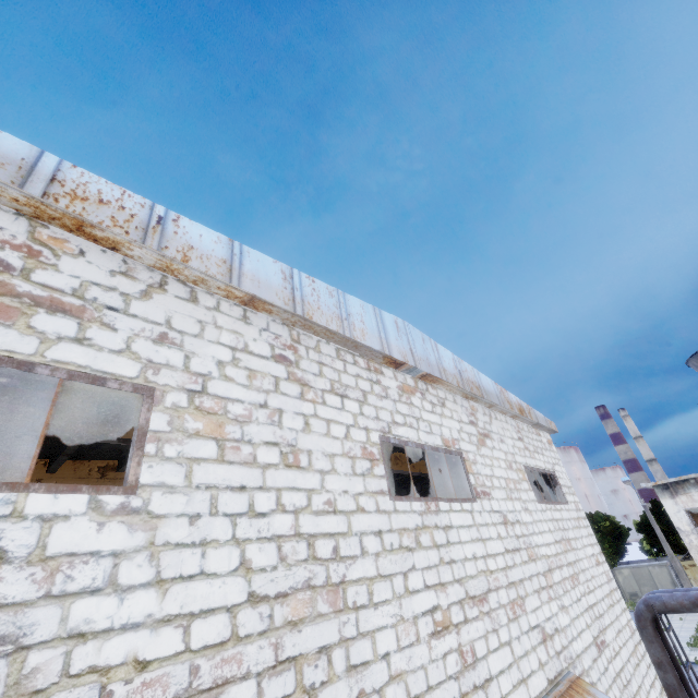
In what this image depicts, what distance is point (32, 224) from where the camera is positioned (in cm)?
348

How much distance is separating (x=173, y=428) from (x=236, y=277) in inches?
85.4

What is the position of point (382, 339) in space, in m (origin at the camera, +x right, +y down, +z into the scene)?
(0.66, -0.18, 6.89)

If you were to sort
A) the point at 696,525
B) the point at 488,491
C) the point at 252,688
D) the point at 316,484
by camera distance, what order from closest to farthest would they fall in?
the point at 252,688 < the point at 316,484 < the point at 488,491 < the point at 696,525

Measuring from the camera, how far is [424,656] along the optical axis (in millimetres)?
4441

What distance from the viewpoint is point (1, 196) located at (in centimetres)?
330

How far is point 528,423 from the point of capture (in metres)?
12.1

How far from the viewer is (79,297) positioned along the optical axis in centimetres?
347

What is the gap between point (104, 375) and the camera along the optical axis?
3303mm

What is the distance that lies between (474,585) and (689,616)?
1678 inches

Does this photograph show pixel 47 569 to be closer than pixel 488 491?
Yes

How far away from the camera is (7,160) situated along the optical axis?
3287 mm

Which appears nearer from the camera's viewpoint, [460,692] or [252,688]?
[252,688]

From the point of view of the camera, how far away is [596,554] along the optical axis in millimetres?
10945

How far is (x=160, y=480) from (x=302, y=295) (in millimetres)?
3367

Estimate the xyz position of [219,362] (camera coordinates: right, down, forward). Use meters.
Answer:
(-1.59, 0.17, 4.29)

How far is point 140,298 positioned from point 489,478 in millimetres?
7839

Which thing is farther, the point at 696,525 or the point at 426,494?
the point at 696,525

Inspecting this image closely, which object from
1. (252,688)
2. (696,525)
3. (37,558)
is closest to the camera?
(37,558)

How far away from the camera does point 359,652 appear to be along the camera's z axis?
383cm

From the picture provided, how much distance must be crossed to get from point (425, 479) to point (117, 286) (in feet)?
50.7

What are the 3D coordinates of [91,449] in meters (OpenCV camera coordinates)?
(-7.26, 2.84, 9.83)

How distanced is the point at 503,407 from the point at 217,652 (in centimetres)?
932
